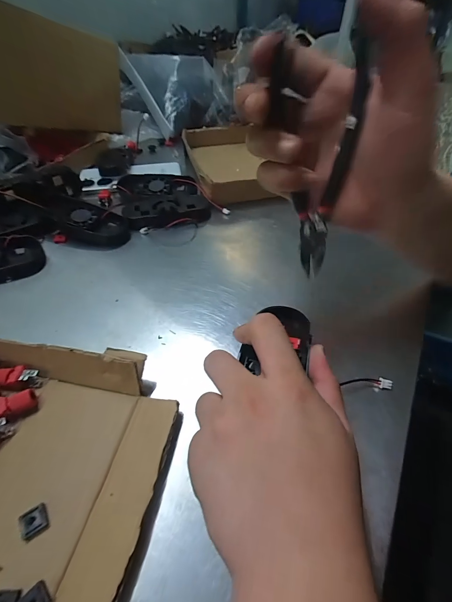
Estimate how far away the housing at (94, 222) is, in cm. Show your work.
Edge pixels: (47, 208), (130, 238)
True size ≈ 11.0 cm
Apparent size = √((130 − 47)² + (238 − 208)²) = 88 px
Focal length ≈ 290 px
Distance = focal length × true size / apparent size = 290 × 11.0 / 88 = 36.2 cm
